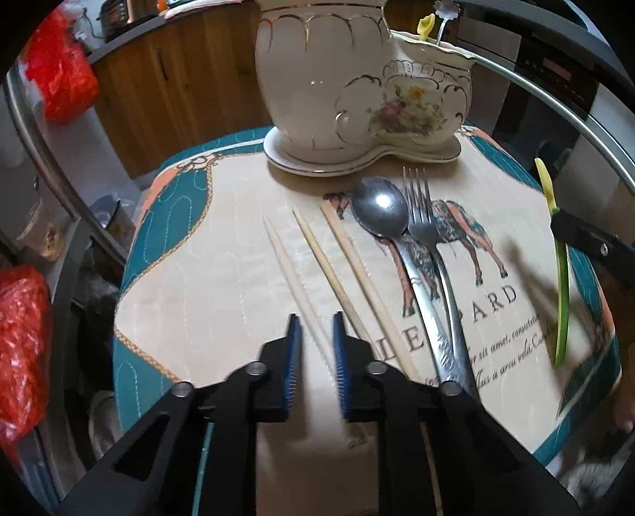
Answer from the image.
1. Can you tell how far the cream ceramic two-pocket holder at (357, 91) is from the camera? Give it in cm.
11.5
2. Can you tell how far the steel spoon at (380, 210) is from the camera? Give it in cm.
15.7
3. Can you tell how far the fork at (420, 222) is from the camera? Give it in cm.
16.3
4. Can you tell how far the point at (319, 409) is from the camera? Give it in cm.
10.4
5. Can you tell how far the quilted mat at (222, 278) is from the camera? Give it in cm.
14.3
